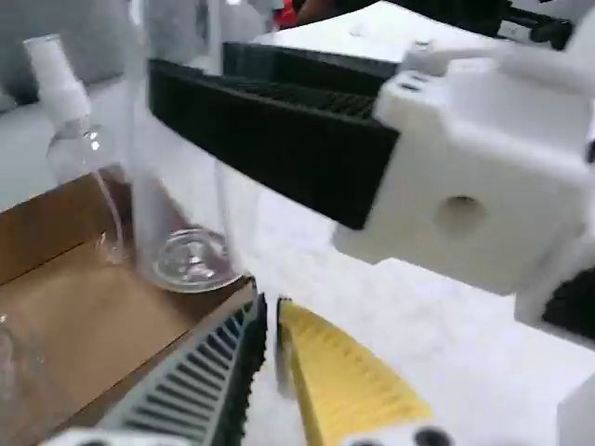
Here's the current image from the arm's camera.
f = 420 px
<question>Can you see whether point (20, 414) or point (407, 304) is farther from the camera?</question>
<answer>Point (407, 304)</answer>
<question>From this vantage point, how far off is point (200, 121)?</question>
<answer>94 millimetres</answer>
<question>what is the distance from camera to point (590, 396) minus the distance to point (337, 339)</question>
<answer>117 millimetres</answer>
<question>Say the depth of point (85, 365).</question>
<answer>227 millimetres</answer>
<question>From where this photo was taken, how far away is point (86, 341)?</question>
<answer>236 millimetres</answer>
